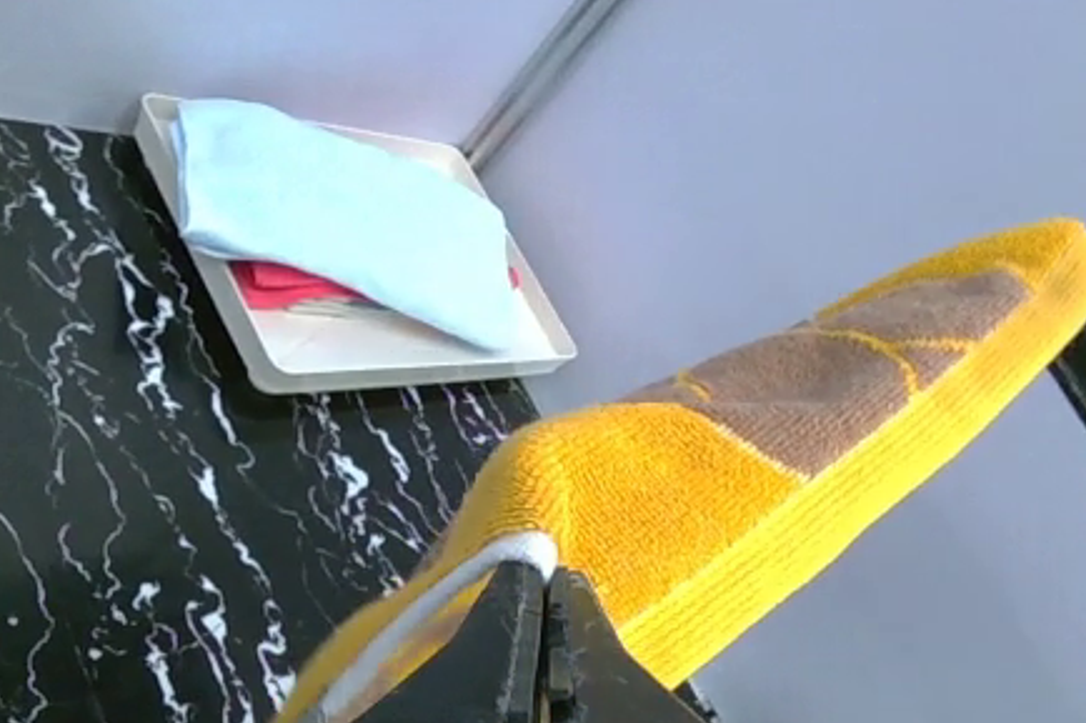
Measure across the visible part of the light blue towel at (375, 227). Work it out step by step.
Real size ≈ 31.1 cm
Endpoints: (179, 159), (505, 272)
Size in pixels = sqrt((505 - 179)^2 + (272 - 159)^2) = 345 px
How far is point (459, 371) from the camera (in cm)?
90.5
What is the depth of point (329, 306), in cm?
82.2
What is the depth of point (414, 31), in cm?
89.5
